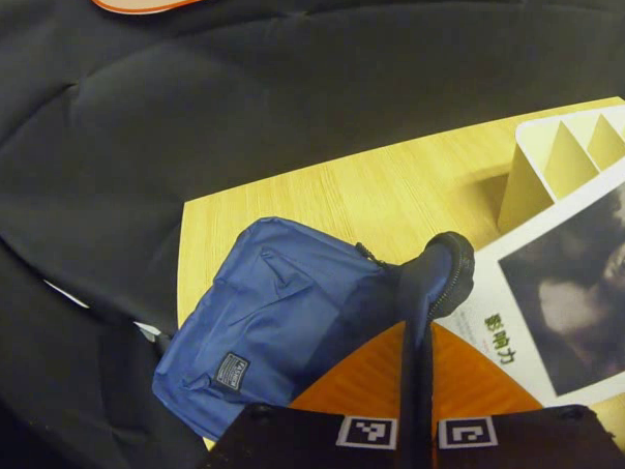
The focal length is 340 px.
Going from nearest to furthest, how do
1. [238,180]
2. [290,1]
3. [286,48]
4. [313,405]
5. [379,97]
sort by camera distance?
[313,405] → [290,1] → [286,48] → [379,97] → [238,180]

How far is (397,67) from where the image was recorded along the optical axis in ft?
1.395

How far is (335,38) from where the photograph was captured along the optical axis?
36.8 cm

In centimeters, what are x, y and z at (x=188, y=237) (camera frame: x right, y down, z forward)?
(-23.5, 1.3, 59.5)

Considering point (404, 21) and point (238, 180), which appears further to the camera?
point (238, 180)

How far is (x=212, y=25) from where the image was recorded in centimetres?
32.5

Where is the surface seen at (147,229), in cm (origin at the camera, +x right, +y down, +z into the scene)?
(-33.1, 0.0, 60.0)

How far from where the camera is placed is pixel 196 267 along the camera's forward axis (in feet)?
1.809

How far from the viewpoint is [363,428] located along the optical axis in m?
0.070

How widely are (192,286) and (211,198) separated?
20.6cm

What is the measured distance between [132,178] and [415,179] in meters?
0.503

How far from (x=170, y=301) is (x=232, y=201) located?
0.310 m

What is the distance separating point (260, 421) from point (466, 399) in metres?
0.059

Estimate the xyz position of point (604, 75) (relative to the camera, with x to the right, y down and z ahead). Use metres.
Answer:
(0.642, -0.406, 0.443)

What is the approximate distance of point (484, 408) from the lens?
2.90 inches

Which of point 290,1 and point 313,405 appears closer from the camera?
point 313,405

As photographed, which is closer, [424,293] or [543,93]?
[424,293]

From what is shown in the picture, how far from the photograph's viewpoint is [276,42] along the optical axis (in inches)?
14.42

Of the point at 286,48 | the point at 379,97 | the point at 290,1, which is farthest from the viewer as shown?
the point at 379,97

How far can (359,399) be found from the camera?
90 mm

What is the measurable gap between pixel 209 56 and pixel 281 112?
15.7cm

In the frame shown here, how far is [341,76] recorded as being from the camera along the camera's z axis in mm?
432

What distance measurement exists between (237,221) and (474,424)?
1.843 ft
